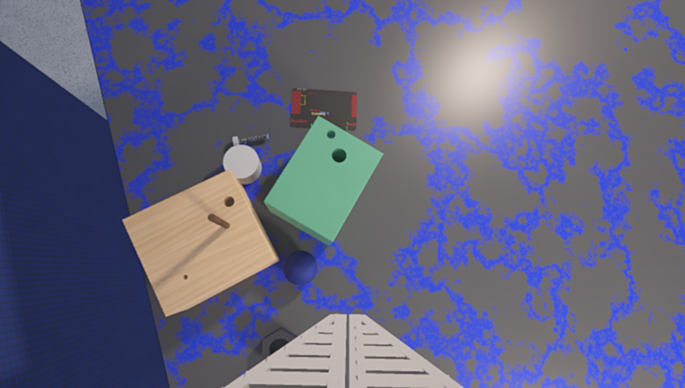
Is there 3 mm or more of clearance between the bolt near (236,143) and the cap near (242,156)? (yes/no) Yes
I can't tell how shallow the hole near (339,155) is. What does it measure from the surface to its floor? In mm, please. Roughly 31 mm
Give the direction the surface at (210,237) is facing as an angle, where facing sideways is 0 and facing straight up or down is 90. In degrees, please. Roughly 90°
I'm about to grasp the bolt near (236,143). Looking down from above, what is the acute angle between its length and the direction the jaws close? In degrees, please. Roughly 14°
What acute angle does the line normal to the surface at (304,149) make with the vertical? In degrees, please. Roughly 0°
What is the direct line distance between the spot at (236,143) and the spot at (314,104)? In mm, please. Roughly 114 mm
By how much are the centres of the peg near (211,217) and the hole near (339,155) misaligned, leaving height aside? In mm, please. Roughly 139 mm
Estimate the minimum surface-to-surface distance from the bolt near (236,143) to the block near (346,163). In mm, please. Roughly 50 mm
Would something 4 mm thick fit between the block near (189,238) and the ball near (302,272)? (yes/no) Yes
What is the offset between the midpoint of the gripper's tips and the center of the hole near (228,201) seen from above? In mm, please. Roughly 125 mm
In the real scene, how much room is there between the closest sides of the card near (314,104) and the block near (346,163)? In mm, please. Roughly 13 mm
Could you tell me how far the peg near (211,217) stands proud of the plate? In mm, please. Roughly 64 mm
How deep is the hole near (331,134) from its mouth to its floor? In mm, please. Roughly 7 mm
